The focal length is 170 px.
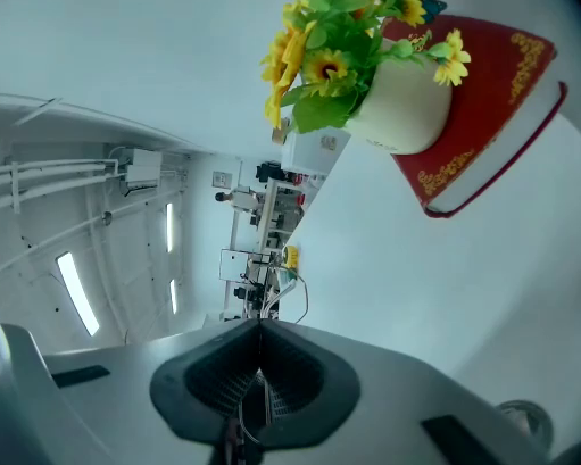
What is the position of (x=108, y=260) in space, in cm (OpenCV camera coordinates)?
(-331.4, 53.0, 209.2)

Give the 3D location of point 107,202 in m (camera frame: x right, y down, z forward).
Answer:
(-2.825, -0.486, 1.765)

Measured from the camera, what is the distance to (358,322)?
27.9 cm

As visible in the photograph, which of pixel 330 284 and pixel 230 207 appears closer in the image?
pixel 330 284

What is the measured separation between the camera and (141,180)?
2154 millimetres

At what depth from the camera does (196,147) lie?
3.029 m

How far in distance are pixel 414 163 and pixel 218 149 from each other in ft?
12.305

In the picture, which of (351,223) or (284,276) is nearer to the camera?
(351,223)

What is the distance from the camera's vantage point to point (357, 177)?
1.149 feet

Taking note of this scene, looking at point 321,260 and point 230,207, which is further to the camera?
point 230,207

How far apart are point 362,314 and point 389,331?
6.8 cm

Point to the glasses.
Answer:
[290, 283]

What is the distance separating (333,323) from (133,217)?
4297mm

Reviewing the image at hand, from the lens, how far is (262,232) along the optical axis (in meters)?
2.591

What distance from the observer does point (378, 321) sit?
0.777 ft

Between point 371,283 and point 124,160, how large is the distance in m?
3.157

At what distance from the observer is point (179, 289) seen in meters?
5.387

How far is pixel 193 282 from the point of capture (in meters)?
5.560
